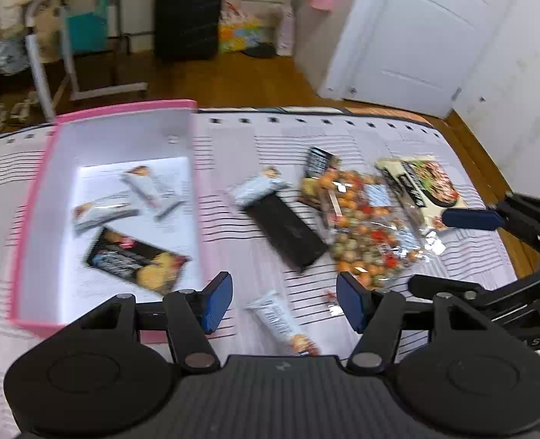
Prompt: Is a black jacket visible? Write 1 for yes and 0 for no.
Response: 0

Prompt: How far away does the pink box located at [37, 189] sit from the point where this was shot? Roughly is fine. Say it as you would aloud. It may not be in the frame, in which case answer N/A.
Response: twenty-five centimetres

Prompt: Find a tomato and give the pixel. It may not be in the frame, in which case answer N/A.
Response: N/A

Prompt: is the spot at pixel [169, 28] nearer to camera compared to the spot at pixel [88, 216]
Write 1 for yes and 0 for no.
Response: 0

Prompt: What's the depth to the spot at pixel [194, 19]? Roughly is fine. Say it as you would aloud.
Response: one hundred seventeen centimetres

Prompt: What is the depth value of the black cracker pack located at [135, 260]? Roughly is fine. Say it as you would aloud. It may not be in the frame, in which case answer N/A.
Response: thirty-two centimetres

